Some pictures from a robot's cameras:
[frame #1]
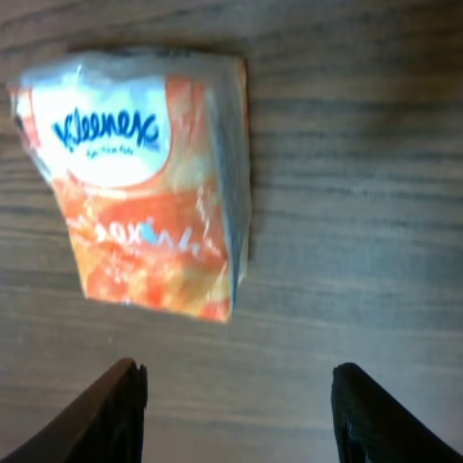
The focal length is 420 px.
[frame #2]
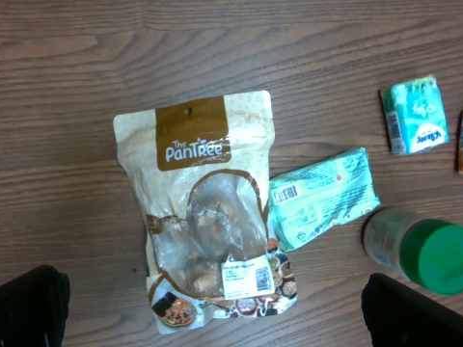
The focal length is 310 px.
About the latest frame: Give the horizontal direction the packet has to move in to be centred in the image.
left
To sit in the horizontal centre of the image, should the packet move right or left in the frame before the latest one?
right
